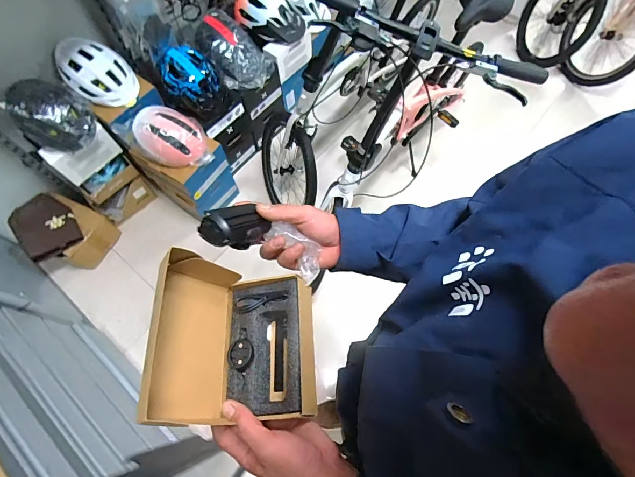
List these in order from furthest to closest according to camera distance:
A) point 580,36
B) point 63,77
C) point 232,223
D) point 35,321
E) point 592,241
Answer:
point 580,36 > point 63,77 > point 35,321 > point 232,223 > point 592,241

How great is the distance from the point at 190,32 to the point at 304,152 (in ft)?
2.410

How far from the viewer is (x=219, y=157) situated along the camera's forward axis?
1466 millimetres

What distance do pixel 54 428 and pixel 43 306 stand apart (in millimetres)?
614

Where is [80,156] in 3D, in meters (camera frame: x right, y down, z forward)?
(-0.895, -0.310, 1.330)

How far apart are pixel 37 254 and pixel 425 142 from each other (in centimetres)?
177.1

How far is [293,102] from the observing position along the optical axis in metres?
1.831

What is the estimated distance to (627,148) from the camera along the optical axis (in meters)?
0.228

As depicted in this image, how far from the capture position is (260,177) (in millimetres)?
1768

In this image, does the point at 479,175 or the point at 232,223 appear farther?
the point at 479,175

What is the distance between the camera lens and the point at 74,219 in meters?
1.498

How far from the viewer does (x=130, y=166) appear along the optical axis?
1.516m

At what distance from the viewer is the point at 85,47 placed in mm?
1236

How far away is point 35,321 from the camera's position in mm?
1101

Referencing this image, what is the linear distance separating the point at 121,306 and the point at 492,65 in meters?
1.580

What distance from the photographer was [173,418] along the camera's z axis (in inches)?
13.94

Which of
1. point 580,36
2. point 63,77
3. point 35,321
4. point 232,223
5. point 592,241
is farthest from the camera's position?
point 580,36

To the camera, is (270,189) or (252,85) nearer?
(252,85)

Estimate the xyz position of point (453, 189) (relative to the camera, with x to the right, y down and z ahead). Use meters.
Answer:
(0.783, -0.284, 2.038)

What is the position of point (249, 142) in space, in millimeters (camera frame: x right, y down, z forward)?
(-329, -464, 1703)

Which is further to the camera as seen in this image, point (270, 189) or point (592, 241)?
point (270, 189)

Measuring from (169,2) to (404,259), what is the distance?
1.399m

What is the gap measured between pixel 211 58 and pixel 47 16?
589mm
